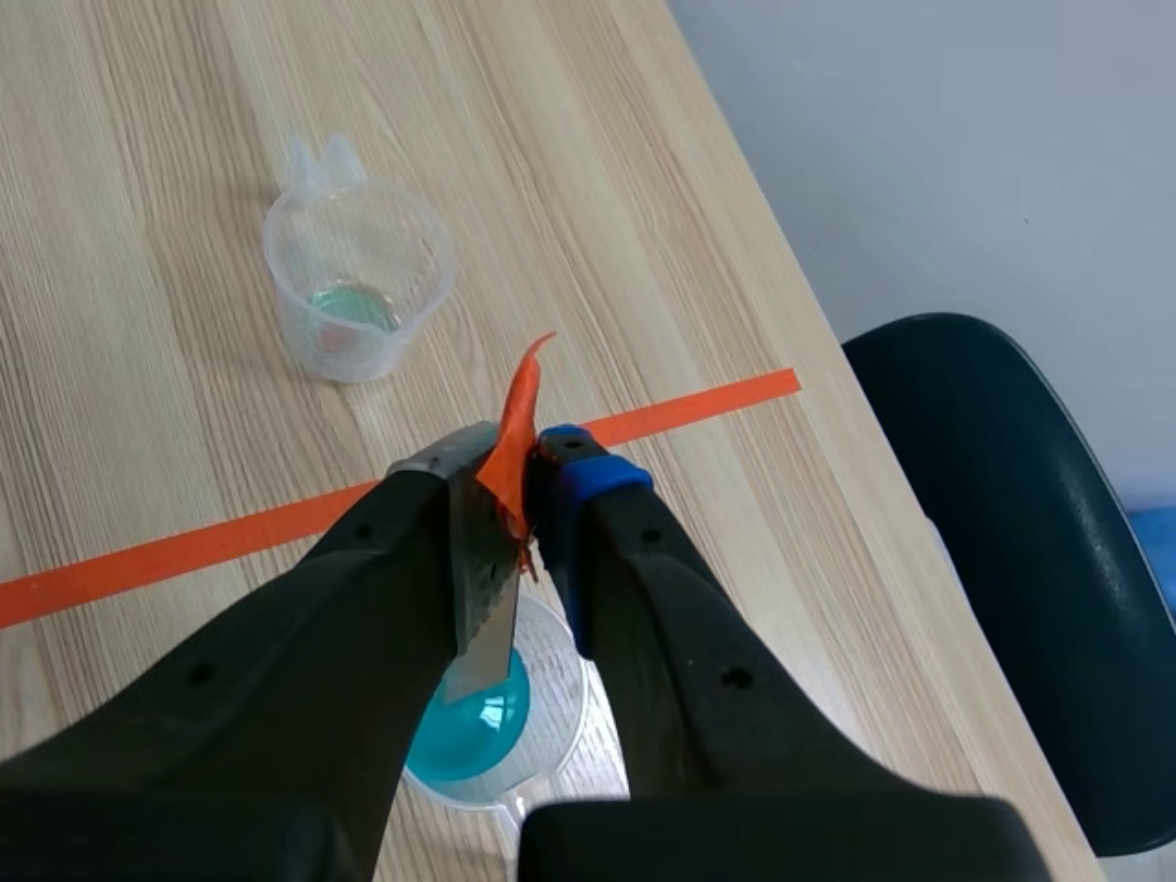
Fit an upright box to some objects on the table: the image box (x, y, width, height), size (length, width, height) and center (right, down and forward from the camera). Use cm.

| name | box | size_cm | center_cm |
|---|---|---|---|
| clear measuring cup | [263, 134, 193, 248] | [18.9, 8.9, 8.9] | [-14.6, -12.3, 41.3] |

